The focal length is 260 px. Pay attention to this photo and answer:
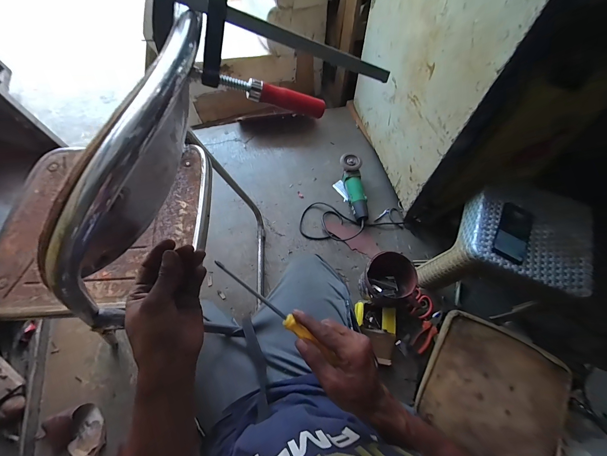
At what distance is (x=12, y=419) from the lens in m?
0.66

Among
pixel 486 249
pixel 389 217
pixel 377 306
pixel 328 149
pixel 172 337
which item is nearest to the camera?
pixel 172 337

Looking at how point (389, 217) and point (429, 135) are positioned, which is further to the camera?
point (389, 217)

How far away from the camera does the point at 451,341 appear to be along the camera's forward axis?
79.9 centimetres

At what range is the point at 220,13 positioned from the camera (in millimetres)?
246

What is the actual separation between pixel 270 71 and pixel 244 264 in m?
0.93

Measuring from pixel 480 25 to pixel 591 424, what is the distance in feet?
3.52

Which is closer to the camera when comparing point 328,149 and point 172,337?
point 172,337

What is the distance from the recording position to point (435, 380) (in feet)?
2.50

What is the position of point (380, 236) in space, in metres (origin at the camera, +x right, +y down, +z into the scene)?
(0.283, 0.032, 0.969)

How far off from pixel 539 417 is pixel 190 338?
91.8 cm

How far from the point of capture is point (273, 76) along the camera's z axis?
4.170 feet

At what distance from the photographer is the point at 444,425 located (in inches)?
28.07

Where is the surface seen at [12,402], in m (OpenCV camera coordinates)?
(-0.738, 0.443, 0.672)

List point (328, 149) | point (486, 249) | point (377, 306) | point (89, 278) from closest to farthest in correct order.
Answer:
point (89, 278)
point (486, 249)
point (377, 306)
point (328, 149)

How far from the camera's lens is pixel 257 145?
1138 mm

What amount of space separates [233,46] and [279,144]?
454 millimetres

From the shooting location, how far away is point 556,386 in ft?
2.35

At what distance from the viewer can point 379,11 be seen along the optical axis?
82.4 cm

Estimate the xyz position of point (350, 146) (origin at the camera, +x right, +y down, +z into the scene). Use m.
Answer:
(0.198, -0.342, 1.118)

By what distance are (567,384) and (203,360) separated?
968 mm

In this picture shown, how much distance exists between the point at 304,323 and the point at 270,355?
1.037 ft

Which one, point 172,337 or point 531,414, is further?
point 531,414
